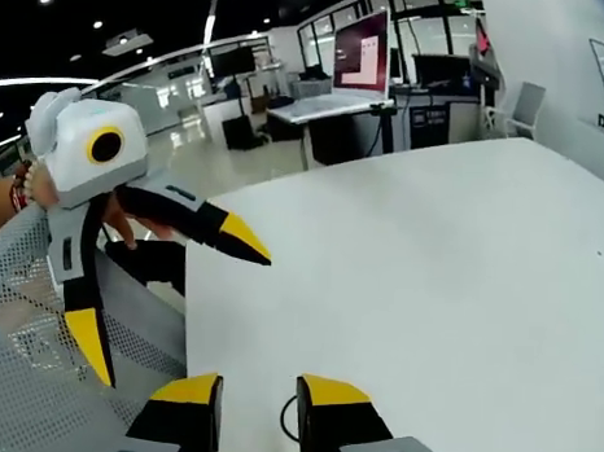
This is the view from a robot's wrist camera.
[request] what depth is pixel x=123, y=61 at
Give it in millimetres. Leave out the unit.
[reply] 3686
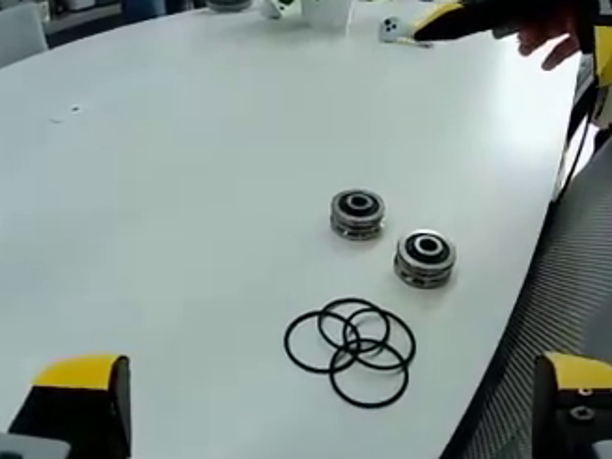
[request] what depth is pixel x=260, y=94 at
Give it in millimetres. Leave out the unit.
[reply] 521
